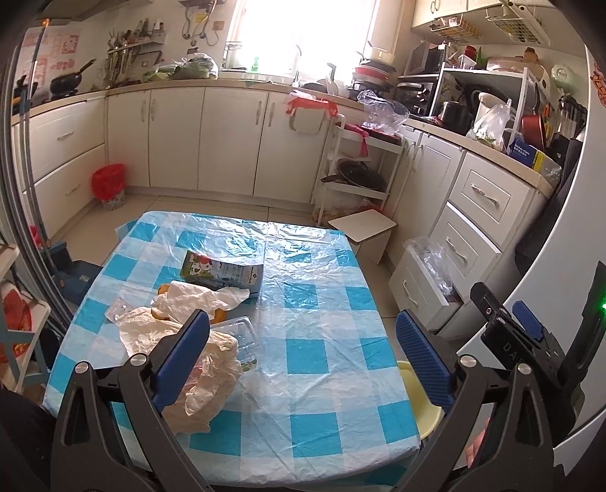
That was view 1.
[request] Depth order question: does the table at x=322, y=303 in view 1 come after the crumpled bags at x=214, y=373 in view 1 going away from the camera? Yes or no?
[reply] Yes
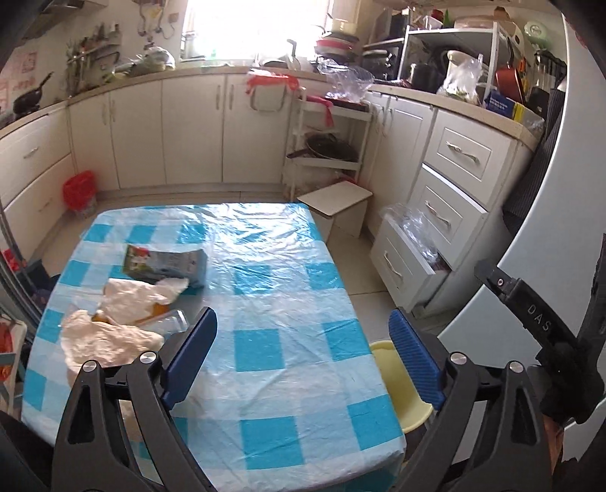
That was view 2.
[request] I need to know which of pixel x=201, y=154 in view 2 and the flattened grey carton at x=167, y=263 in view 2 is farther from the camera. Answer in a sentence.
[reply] Pixel x=201, y=154 in view 2, it's more distant.
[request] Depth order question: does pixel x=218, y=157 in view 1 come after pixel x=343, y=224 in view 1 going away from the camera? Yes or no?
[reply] Yes
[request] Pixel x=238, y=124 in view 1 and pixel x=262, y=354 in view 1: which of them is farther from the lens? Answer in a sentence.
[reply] The farther one is pixel x=238, y=124 in view 1.
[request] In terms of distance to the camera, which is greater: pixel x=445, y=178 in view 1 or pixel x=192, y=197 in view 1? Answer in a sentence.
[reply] Pixel x=192, y=197 in view 1 sits farther back.
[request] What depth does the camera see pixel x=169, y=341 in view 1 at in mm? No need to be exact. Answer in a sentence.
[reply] That's 80 mm.
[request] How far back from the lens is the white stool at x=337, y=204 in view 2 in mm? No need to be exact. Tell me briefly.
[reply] 921 mm.
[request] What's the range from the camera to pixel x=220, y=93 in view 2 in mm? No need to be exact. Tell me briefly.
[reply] 994 mm.
